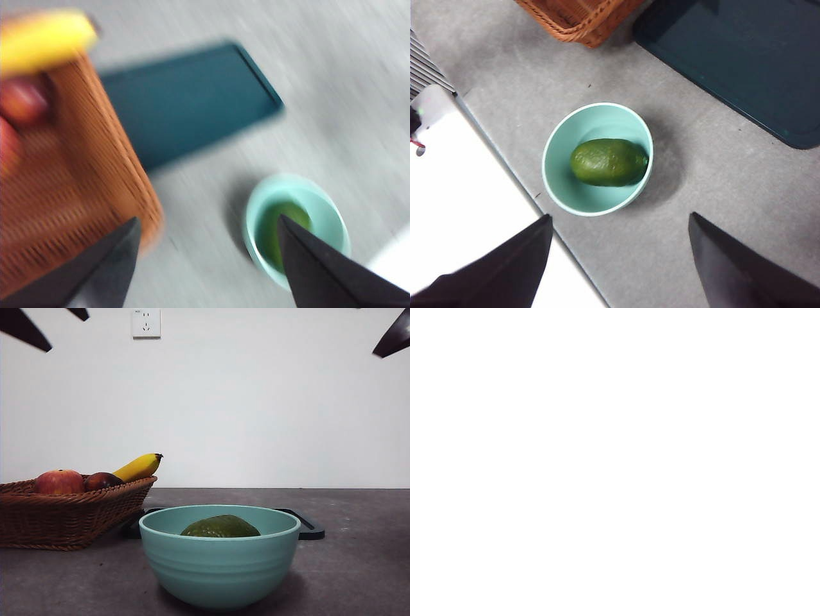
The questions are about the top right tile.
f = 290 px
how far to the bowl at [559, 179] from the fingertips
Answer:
Estimated at 0.190 metres.
